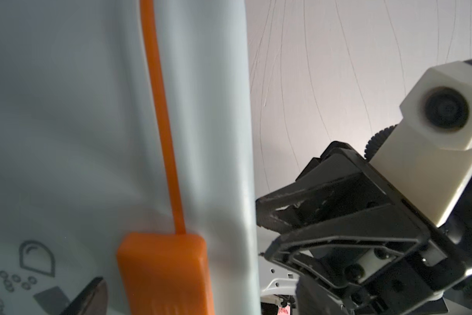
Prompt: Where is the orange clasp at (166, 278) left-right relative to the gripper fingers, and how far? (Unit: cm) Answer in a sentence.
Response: It's 1.2 centimetres to the left.

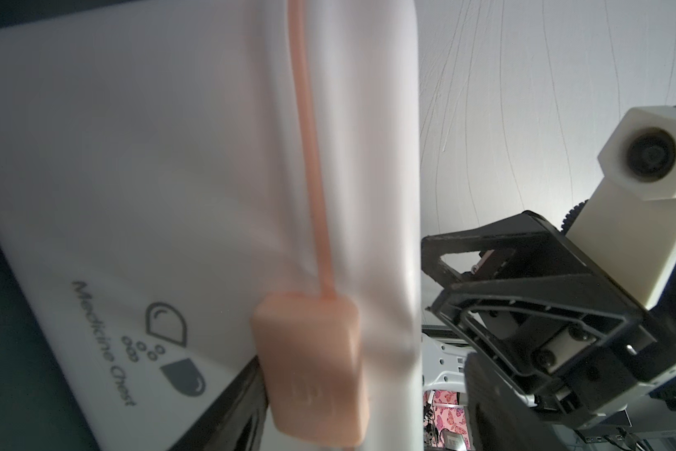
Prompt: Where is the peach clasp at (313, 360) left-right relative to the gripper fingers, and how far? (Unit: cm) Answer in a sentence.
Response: It's 1.5 centimetres to the left.

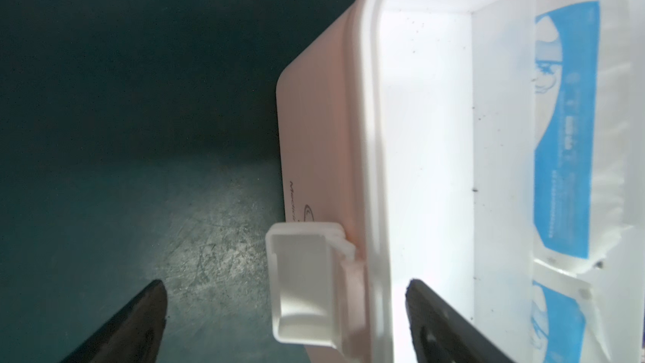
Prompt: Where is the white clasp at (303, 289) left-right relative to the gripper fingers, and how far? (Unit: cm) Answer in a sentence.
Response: It's 0.7 centimetres to the right.

